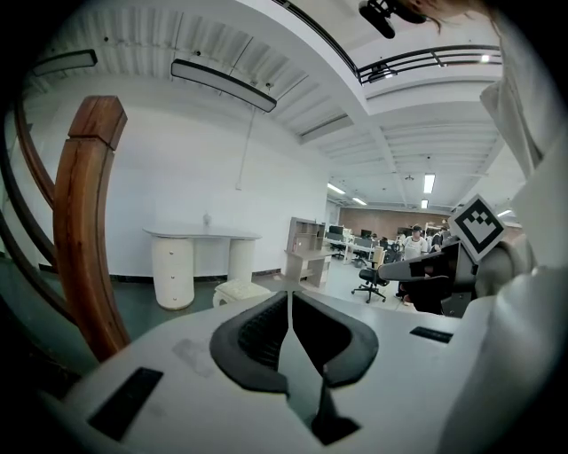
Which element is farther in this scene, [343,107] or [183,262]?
[343,107]

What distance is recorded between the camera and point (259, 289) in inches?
36.74

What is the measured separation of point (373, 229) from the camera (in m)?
4.668

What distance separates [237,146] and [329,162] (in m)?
2.040

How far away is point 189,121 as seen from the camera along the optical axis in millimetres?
1131

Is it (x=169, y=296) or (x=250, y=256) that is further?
(x=250, y=256)

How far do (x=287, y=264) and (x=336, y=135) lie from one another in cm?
241.9

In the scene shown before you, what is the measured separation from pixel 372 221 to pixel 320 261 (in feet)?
11.971

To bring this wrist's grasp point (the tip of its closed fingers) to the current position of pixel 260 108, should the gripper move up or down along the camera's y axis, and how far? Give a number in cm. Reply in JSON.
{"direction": "up", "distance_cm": 137.6}

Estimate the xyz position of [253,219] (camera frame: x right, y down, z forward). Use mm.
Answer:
(-447, -94, 1852)

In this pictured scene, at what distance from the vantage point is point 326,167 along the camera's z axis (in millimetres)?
2681

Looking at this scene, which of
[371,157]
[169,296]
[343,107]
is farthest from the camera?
[371,157]

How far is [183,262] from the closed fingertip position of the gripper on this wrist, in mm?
1250

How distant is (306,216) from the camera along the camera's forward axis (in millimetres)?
2507

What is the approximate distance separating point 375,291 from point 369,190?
344.6cm

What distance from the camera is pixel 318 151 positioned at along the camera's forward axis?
247.7 centimetres

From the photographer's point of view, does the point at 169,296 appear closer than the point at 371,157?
Yes

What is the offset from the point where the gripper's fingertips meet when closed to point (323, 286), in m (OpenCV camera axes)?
(0.732, 1.127, 2.317)

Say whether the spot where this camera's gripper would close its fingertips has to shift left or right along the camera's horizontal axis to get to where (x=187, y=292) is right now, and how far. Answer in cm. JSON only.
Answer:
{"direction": "left", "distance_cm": 92.4}

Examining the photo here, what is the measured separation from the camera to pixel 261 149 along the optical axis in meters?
1.760

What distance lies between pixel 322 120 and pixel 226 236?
206.4 cm

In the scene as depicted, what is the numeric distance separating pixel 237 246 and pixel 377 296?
8.793ft

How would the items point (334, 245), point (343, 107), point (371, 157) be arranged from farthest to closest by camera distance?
point (334, 245) → point (371, 157) → point (343, 107)

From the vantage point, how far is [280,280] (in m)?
1.987

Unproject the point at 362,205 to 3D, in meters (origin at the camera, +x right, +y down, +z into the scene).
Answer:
(2.970, -0.807, 4.733)

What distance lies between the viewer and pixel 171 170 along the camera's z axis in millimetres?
1145

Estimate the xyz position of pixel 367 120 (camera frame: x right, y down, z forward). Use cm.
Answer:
(101.0, -130.2, 123.6)
